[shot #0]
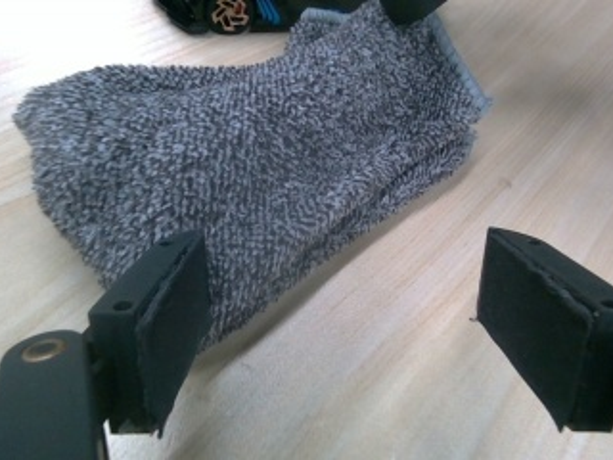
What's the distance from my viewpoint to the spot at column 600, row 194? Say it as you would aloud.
Nineteen centimetres.
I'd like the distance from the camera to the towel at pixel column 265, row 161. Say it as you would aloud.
Eleven centimetres.
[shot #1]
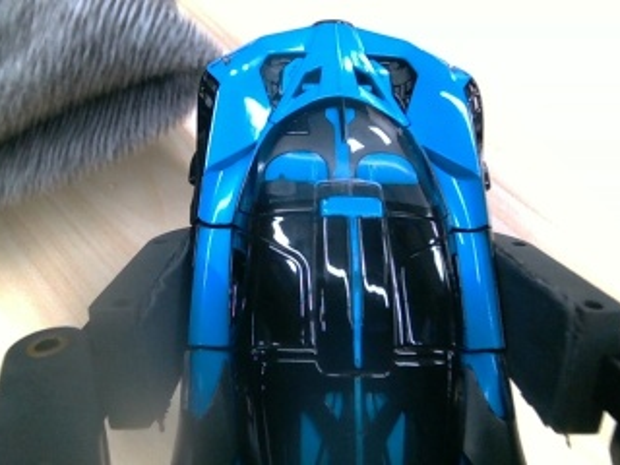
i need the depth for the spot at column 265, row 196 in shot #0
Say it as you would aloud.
Eleven centimetres.
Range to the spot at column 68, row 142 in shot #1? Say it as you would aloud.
Fourteen centimetres.
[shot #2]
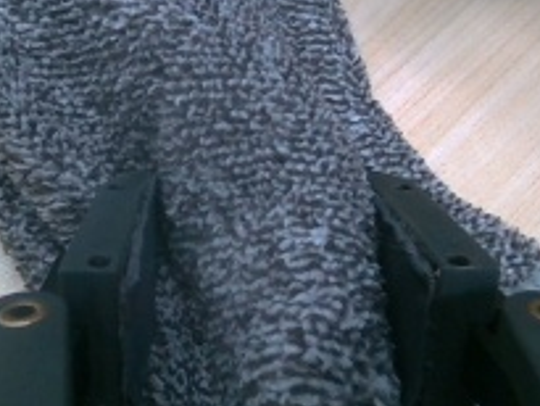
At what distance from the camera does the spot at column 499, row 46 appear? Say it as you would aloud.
Seventeen centimetres.
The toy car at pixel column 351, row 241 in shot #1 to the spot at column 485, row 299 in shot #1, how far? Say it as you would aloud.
Three centimetres.
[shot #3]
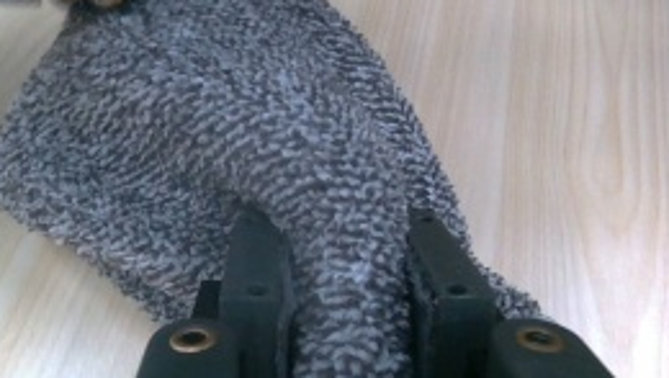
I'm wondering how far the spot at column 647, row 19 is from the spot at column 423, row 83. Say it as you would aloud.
Eleven centimetres.
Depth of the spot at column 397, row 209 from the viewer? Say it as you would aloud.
Nine centimetres.
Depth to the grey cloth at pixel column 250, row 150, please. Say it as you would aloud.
Nine centimetres.
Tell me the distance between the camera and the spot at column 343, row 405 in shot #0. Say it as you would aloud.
Twelve centimetres.
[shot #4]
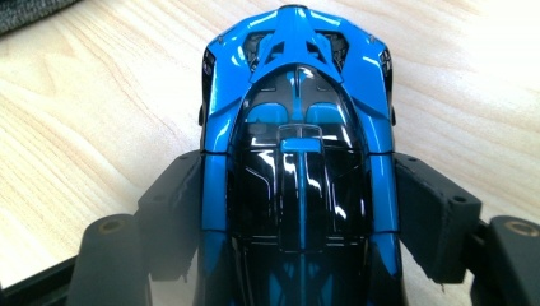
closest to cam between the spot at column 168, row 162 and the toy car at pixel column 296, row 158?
The toy car at pixel column 296, row 158.
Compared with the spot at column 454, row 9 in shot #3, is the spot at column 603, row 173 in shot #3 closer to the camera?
Yes.
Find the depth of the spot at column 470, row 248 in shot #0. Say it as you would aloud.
Sixteen centimetres.
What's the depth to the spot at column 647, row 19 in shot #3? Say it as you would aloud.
Twenty-four centimetres.
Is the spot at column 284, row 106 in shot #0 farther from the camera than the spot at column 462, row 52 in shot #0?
No.
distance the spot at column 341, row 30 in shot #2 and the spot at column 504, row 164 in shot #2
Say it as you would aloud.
Six centimetres.
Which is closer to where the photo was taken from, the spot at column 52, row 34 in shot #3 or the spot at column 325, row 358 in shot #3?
The spot at column 325, row 358 in shot #3.
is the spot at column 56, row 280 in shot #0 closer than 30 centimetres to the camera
Yes.
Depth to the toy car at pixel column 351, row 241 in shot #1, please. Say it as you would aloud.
Seven centimetres.
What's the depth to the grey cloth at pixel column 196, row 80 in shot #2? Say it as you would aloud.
Nine centimetres.
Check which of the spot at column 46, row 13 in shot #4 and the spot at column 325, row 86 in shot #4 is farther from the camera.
The spot at column 46, row 13 in shot #4.
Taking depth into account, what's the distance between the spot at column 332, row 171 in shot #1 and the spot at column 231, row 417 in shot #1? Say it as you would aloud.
Five centimetres.
